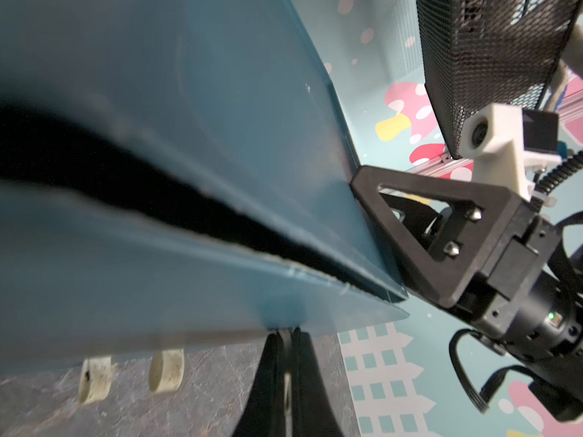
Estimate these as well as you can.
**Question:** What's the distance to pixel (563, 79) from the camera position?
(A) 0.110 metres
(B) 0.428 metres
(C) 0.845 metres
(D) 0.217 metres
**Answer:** (D)

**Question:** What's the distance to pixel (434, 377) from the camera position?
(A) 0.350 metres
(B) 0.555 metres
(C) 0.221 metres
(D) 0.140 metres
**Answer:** (B)

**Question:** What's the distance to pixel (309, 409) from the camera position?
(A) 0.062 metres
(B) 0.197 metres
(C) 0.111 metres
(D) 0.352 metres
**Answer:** (A)

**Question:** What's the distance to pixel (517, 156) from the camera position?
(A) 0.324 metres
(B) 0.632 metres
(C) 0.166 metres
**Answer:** (C)

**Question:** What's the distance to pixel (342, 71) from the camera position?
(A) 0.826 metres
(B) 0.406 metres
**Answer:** (B)

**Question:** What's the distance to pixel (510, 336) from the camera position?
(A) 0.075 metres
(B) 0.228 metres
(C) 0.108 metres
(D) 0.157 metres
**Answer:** (D)

